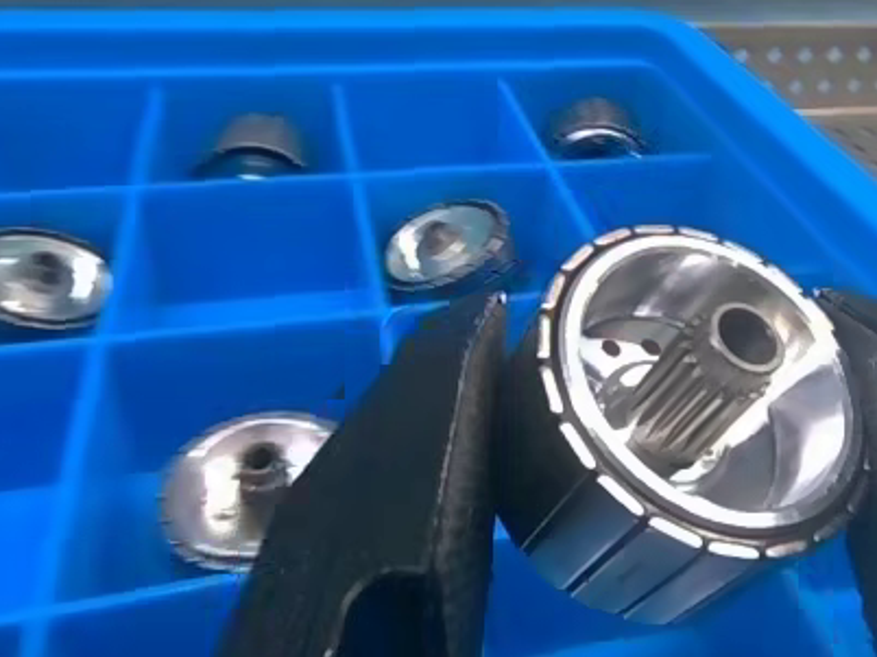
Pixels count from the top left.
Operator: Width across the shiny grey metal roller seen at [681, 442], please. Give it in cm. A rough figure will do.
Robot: 4 centimeters
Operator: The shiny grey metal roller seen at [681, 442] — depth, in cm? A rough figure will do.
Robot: 8 centimeters
